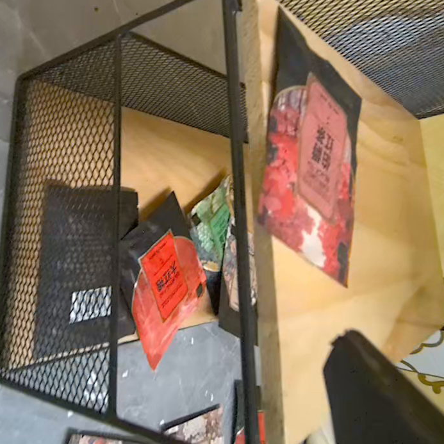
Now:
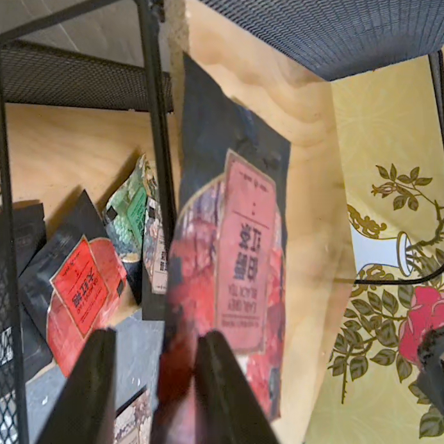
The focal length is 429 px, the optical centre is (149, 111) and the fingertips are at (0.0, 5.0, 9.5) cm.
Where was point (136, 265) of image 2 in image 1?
[215, 275]
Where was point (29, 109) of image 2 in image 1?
[136, 114]
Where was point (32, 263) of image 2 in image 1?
[125, 239]
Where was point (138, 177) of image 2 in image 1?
[222, 194]
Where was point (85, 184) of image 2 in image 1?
[174, 187]
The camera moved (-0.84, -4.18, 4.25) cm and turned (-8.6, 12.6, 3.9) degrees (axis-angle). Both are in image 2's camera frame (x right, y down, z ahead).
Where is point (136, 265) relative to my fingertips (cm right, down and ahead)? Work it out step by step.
Same point in image 1: (215, 275)
Lens distortion: small
Without the rotation = (215, 275) rotated by (8.6, -12.6, -3.9) degrees = (127, 202)
Parallax in y = 202 − 265 = -63 px
Pixels from centre = 202 − 111 = 91 px
Depth = (focal length × move down − pixels from centre × move ahead) ÷ parallax = (429 × (-4.18) − 91 × 4.25) ÷ (-63) = (-1793.22 − 386.75) ÷ (-63) = -2179.97 ÷ (-63) = 34.6 cm
Right of the camera ≈ -1.1 cm
Down from the camera ≈ 11.6 cm
From the fingertips = (right, down, depth) − fingertips = (-1.1, 11.6, 34.6) − (0.0, 5.0, 9.5) = (-1.1, 6.6, 25.1) cm
Between the fingers? no
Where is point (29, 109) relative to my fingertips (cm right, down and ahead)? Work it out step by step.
Same point in image 1: (136, 114)
Lens distortion: small
Without the rotation = (136, 114) rotated by (8.6, -12.6, -3.9) degrees = (37, 52)
Parallax in y = 52 − 109 = -57 px
Pixels from centre = 52 − 111 = -59 px
Depth = (focal length × move down − pixels from centre × move ahead) ÷ parallax = (429 × (-4.18) − (-59) × 4.25) ÷ (-57) = (-1793.22 − (-250.75)) ÷ (-57) = -1542.47 ÷ (-57) = 27.1 cm
Right of the camera = (x − centre x) × depth ÷ focal length = (29 − 149) × 27.1 ÷ 429 = -7.6 cm
Down from the camera = (y − centre y) × depth ÷ focal length = (109 − 111) × 27.1 ÷ 429 = -0.1 cm
From the fingertips = (right, down, depth) − fingertips = (-7.6, -0.1, 27.1) − (0.0, 5.0, 9.5) = (-7.6, -5.1, 17.6) cm
Between the fingers? no
